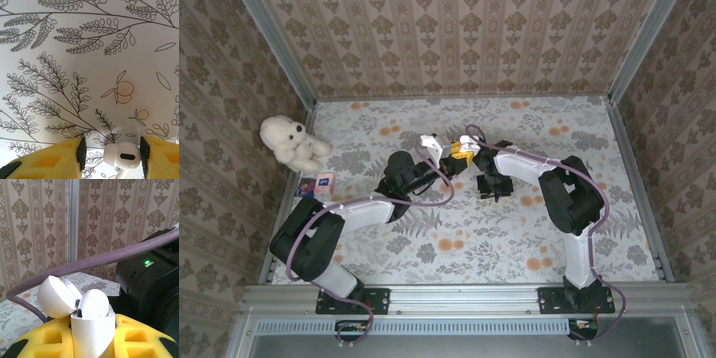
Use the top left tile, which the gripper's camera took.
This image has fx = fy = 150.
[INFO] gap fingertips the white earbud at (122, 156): 1 centimetre.
